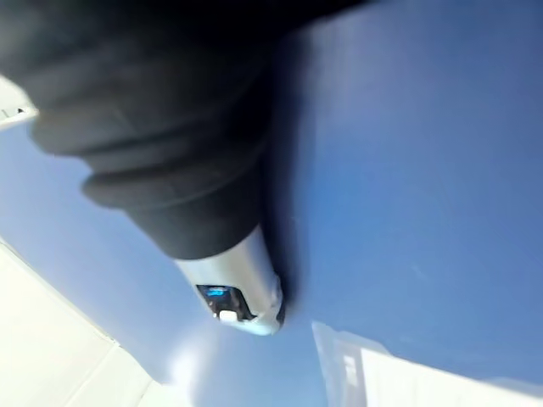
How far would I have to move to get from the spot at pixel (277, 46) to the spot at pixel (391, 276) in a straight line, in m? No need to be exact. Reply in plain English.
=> Straight-line distance, the spot at pixel (277, 46) to the spot at pixel (391, 276): 0.11 meters.
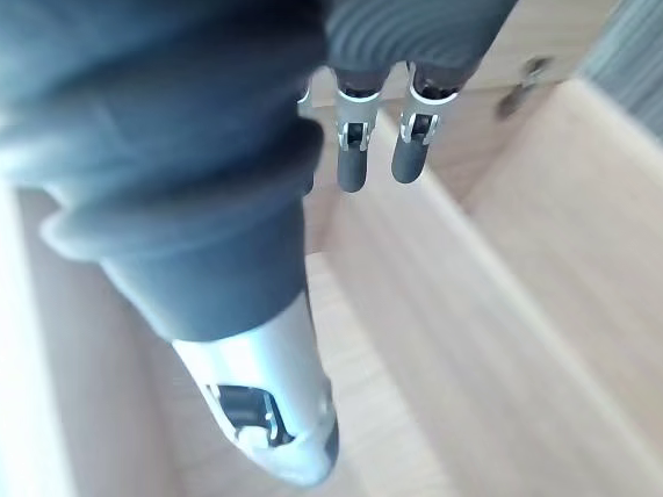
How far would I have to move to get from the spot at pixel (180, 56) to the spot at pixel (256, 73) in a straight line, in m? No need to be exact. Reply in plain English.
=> Straight-line distance, the spot at pixel (180, 56) to the spot at pixel (256, 73): 0.01 meters.
